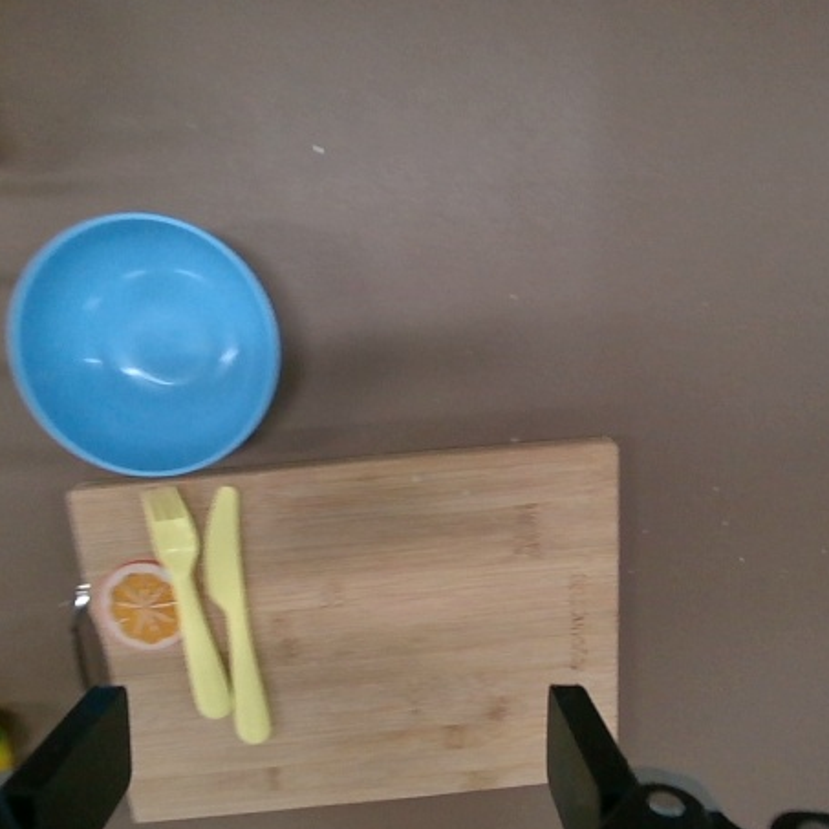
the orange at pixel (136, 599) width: 4.7 cm
